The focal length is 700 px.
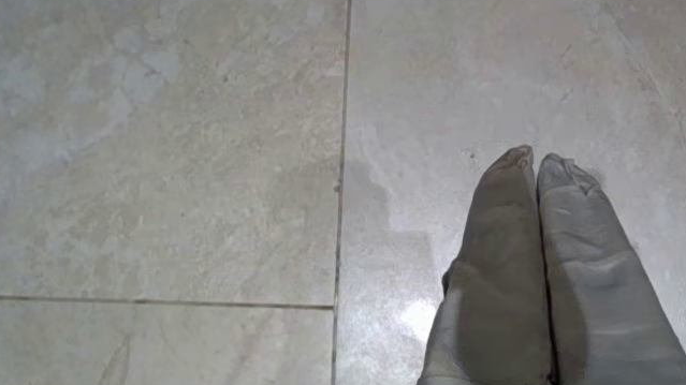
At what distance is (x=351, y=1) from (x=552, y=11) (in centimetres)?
18.5

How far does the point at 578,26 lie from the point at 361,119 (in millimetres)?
216

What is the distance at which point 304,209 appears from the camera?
2.153 ft

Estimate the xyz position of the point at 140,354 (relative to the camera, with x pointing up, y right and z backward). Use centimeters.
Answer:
(-14.5, -17.8, -66.9)

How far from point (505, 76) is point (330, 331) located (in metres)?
0.28

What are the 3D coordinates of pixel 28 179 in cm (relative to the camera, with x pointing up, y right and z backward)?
(1.1, -27.9, -70.3)

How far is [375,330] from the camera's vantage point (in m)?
0.63

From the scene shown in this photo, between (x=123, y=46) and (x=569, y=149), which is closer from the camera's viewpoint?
(x=569, y=149)

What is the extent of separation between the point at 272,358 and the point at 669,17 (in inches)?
18.67

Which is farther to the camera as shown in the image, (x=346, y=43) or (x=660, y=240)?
(x=346, y=43)

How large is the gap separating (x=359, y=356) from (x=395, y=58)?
27.2cm

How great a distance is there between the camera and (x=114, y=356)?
674mm

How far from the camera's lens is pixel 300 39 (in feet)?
2.21

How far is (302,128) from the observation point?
0.67m

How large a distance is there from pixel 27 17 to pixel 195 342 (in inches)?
13.29

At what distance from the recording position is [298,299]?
648mm

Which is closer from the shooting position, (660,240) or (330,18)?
(660,240)

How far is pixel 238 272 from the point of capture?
0.66m

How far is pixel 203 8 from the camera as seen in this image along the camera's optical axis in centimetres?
69.3

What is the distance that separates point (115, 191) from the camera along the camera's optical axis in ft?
2.26

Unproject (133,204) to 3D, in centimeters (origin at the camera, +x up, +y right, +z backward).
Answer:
(-1.1, -18.5, -68.4)
